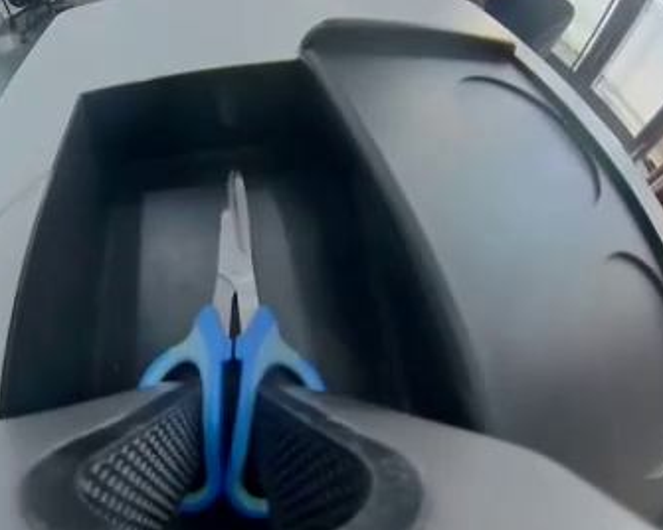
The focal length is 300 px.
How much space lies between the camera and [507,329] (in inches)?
3.25

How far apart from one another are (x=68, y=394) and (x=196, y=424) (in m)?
0.07

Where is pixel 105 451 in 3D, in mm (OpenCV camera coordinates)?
(-52, 49, 55)

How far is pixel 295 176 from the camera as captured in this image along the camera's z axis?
0.624 ft

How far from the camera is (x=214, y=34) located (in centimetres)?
24.1

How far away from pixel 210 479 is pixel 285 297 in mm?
95

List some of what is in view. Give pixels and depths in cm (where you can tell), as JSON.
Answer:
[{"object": "scissors", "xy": [232, 331]}, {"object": "black box", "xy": [64, 252], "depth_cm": 10.0}]

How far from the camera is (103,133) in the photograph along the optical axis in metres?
0.13

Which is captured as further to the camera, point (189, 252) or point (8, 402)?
point (189, 252)

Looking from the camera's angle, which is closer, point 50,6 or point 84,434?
point 84,434

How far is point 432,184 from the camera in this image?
0.10 meters

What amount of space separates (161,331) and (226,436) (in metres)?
0.07

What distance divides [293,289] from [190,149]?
11.2cm

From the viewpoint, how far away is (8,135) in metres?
0.14

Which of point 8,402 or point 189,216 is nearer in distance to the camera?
point 8,402

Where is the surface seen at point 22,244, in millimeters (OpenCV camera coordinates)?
(-189, -9, 122)

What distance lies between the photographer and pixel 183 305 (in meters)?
0.14

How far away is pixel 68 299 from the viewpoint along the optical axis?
0.10m
